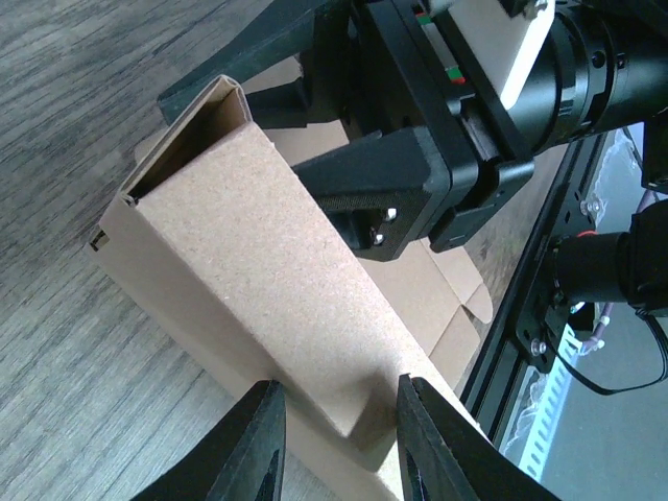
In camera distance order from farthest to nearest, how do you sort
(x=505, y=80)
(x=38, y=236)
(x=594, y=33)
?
(x=38, y=236) → (x=594, y=33) → (x=505, y=80)

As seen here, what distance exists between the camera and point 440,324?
0.30 m

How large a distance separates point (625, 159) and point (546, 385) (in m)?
0.36

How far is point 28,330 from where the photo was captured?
16.1 centimetres

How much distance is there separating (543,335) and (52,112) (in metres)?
0.39

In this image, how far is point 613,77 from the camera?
0.480 ft

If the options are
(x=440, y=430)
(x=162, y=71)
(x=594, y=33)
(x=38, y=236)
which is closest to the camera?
(x=440, y=430)

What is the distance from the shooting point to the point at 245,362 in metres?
0.10

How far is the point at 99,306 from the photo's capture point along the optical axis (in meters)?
0.18

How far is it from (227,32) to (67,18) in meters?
0.08

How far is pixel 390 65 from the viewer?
127 millimetres

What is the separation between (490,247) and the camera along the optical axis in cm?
35.0

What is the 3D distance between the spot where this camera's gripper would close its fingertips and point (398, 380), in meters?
0.01

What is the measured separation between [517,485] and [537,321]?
35.0 centimetres

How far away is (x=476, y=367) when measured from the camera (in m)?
0.32

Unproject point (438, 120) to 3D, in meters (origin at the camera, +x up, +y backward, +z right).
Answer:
(0.039, -0.118, 0.029)

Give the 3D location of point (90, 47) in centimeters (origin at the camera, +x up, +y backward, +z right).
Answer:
(9.4, -18.3, -11.2)

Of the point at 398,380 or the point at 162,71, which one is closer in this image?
the point at 398,380

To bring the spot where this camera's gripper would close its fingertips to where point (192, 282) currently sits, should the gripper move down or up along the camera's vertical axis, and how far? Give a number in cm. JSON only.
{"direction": "up", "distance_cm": 2.9}

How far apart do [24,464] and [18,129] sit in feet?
0.43

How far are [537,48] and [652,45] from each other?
7.4 centimetres

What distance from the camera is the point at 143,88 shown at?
19.5 centimetres

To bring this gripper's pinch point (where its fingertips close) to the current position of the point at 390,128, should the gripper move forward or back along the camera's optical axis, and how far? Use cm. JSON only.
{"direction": "forward", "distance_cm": 4.7}

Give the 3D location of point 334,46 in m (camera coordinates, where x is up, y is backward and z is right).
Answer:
(0.077, -0.151, -0.001)

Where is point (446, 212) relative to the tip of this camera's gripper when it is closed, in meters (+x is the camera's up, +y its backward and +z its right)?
(0.048, -0.039, 0.035)

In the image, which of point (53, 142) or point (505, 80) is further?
point (53, 142)

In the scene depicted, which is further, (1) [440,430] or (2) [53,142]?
(2) [53,142]
